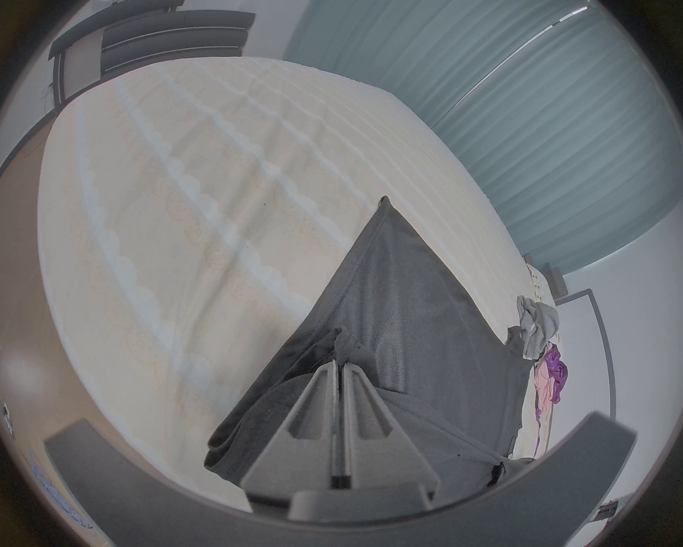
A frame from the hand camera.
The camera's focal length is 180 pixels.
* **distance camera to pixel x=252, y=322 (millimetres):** 113
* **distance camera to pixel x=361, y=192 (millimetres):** 220
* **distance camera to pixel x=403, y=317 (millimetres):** 175
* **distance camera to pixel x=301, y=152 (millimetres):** 194
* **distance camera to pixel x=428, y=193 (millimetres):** 332
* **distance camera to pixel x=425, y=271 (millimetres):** 219
